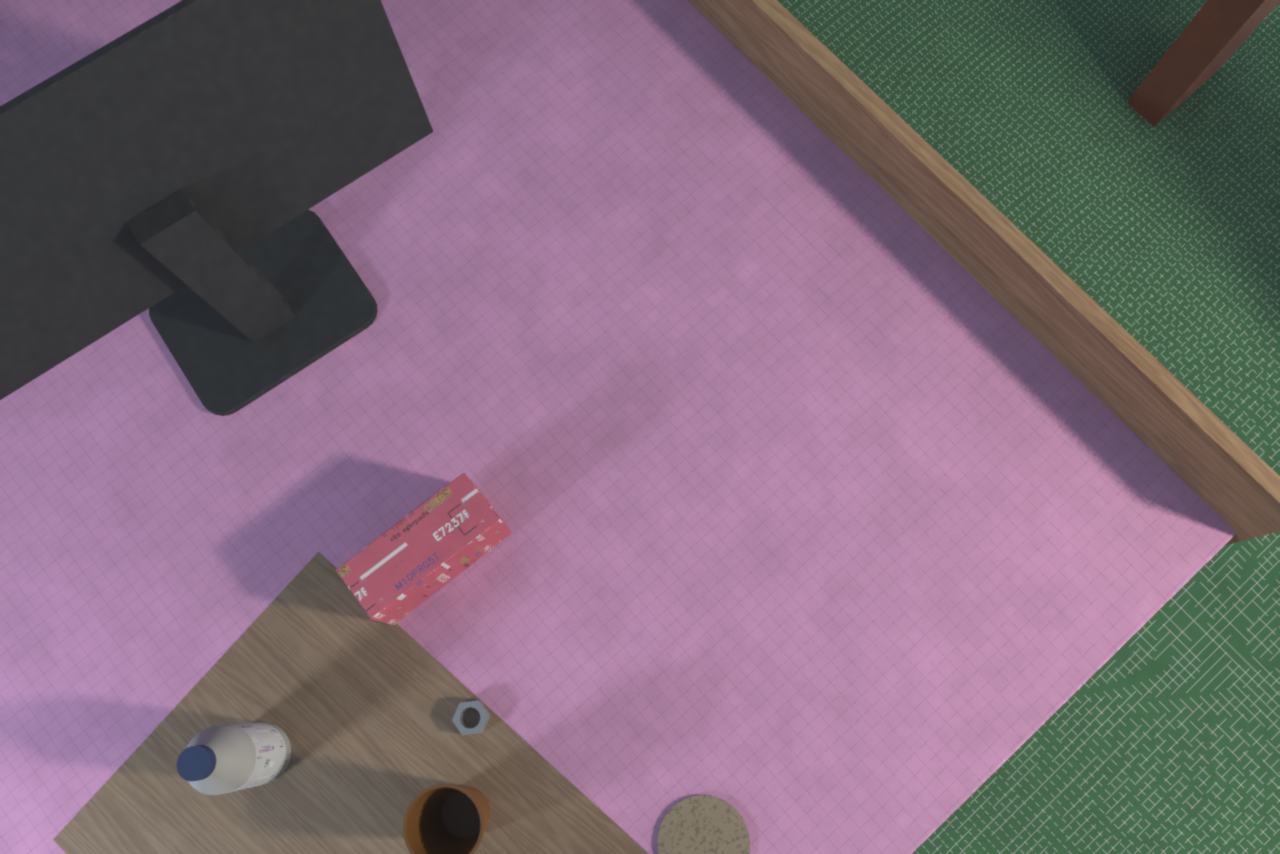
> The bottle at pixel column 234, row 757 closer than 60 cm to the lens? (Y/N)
N
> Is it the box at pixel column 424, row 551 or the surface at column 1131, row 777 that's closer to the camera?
the box at pixel column 424, row 551
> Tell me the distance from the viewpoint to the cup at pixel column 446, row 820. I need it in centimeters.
around 107.4 cm
